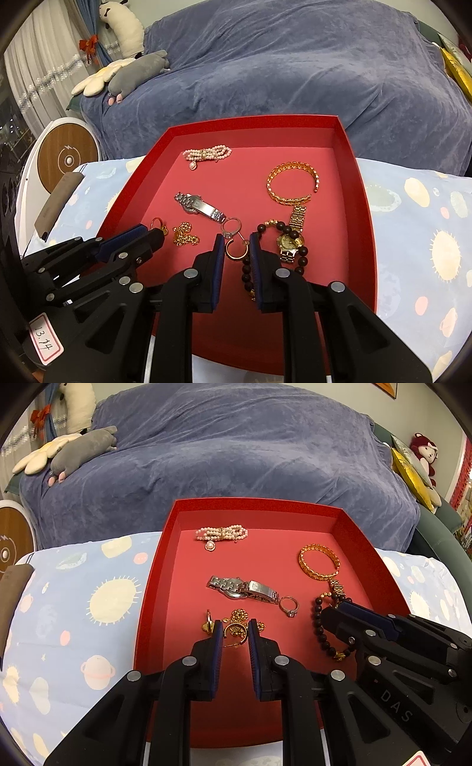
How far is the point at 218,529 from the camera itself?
220 mm

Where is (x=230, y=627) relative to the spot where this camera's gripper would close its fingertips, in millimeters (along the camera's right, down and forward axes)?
(-5, 7, 29)

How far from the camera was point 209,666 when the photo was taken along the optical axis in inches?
3.10

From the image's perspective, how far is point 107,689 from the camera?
0.108 meters

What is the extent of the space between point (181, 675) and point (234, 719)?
0.081 m

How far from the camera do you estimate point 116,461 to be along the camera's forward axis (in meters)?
0.499

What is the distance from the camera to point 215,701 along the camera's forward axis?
0.120 meters

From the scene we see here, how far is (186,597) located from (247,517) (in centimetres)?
13.5

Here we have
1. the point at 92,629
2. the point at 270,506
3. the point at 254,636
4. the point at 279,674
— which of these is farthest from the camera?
the point at 270,506

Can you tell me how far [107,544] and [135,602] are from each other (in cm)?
12.1

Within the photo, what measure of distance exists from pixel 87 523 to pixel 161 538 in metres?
0.729

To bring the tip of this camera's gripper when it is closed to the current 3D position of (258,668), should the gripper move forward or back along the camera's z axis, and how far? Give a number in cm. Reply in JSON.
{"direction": "back", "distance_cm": 5.4}

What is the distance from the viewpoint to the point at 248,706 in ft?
0.388

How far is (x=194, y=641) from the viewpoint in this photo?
0.495 ft

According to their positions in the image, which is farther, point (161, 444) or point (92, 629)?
point (161, 444)

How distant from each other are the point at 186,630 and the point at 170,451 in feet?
2.389

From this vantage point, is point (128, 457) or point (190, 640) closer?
point (190, 640)

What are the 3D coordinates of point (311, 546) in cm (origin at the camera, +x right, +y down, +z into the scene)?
(10.1, -4.7, 23.1)

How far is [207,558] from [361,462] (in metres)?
1.115

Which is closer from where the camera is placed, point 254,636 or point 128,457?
point 254,636

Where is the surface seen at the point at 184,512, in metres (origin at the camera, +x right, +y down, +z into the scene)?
(-0.068, -0.089, 0.220)

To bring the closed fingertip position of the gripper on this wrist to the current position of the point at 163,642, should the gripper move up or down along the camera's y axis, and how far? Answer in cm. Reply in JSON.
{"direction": "down", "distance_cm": 2.0}

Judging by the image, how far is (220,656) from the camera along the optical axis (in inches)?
3.86

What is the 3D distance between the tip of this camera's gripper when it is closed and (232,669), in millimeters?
39

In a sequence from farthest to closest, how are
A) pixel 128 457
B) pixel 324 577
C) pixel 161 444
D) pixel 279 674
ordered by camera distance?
1. pixel 161 444
2. pixel 128 457
3. pixel 324 577
4. pixel 279 674

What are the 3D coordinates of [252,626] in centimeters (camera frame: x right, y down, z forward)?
(0.9, 2.8, 11.3)

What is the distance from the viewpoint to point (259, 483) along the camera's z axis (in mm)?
562
